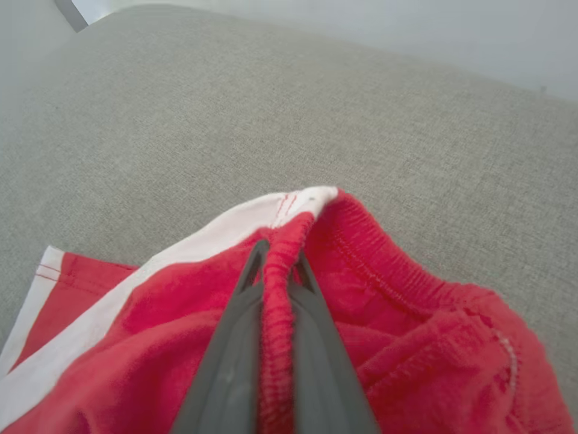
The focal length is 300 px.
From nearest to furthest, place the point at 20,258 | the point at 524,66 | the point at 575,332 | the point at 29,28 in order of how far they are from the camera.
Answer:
the point at 575,332
the point at 20,258
the point at 524,66
the point at 29,28

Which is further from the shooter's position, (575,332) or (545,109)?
(545,109)

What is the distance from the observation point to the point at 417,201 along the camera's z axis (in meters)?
0.12

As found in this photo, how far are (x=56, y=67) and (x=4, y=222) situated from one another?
0.10m

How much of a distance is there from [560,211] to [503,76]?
78 mm

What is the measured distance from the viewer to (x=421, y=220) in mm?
115

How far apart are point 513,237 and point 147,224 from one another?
144mm

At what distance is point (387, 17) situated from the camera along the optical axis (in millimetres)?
173

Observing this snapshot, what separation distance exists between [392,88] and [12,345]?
0.20 meters

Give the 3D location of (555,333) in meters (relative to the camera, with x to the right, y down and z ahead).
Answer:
(0.088, 0.038, 0.095)

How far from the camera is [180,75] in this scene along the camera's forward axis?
0.516ft

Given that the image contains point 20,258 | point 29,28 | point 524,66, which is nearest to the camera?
point 20,258

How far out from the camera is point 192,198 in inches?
4.98

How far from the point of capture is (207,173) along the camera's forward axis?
0.428 ft

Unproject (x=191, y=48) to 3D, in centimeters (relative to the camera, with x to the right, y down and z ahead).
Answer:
(-5.6, -9.6, 16.6)

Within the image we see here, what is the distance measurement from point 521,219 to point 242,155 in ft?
0.38

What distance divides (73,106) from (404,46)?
18.3cm

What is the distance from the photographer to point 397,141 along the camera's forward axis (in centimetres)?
13.1

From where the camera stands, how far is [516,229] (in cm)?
11.1

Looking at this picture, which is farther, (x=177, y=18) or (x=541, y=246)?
(x=177, y=18)

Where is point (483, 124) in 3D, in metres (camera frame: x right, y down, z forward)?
(0.088, -0.042, 0.133)

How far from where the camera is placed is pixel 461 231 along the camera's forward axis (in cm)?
11.2

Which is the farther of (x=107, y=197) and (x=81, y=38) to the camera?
(x=81, y=38)
